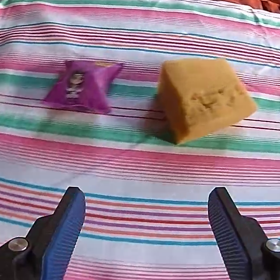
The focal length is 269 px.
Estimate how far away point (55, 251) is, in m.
0.076
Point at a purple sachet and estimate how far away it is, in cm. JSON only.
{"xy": [82, 86], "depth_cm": 19.9}
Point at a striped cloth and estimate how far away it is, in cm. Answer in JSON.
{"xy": [152, 165], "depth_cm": 20.1}
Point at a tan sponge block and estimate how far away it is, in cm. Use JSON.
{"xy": [204, 97], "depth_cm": 19.9}
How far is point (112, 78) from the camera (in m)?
0.225
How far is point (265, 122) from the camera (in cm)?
22.8
